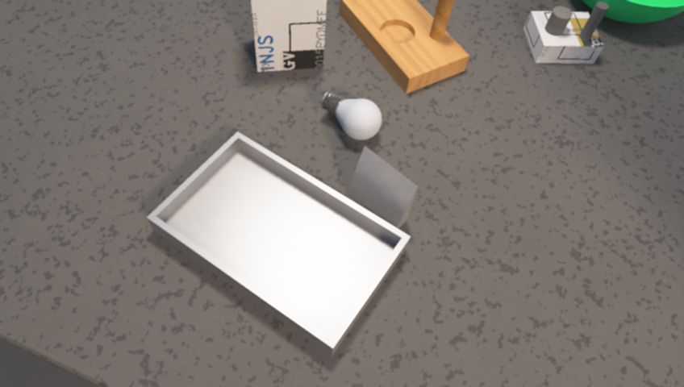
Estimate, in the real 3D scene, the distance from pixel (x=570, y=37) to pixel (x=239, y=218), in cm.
37.6 centimeters
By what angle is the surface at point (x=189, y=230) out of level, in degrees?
0°
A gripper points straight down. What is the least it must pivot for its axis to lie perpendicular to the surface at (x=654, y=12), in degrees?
72°
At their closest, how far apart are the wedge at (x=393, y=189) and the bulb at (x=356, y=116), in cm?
3.7 centimeters
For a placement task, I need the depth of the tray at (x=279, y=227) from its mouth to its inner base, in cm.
1.6 centimeters
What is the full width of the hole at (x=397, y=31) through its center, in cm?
3.5 centimeters
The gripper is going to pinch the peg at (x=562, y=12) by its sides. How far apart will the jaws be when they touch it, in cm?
1.9 centimeters
